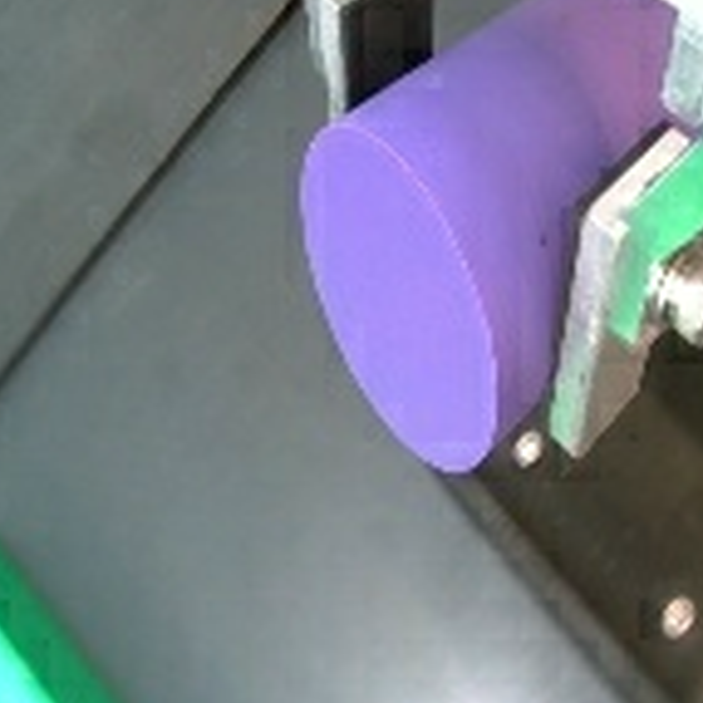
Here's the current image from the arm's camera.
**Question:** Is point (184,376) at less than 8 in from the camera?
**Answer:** no

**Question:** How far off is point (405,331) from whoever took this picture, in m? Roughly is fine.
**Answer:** 0.14 m

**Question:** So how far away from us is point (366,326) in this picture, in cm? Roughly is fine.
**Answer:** 15 cm

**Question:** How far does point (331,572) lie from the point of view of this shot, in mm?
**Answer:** 329 mm

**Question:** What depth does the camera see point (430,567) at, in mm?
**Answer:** 315 mm

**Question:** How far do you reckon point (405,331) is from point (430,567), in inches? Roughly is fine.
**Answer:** 8 in

